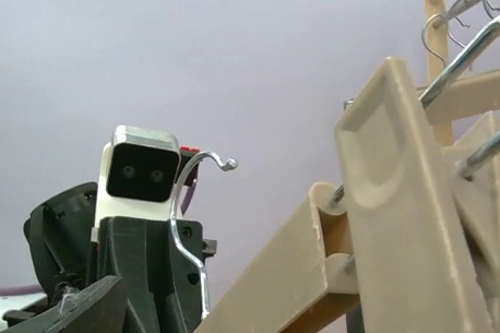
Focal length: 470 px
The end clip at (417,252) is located 9 centimetres from the end effector's fingertips.
